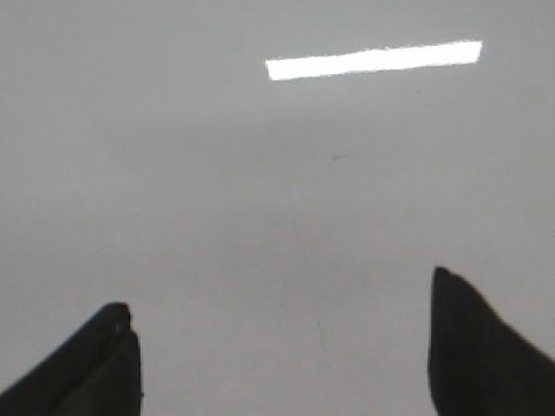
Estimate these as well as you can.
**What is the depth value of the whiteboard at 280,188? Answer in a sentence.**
That's 352 mm.

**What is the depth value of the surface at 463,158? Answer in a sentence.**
That's 344 mm.

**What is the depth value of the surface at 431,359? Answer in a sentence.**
That's 118 mm.

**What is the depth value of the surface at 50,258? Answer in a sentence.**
That's 367 mm.

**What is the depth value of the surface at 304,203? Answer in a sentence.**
That's 352 mm.

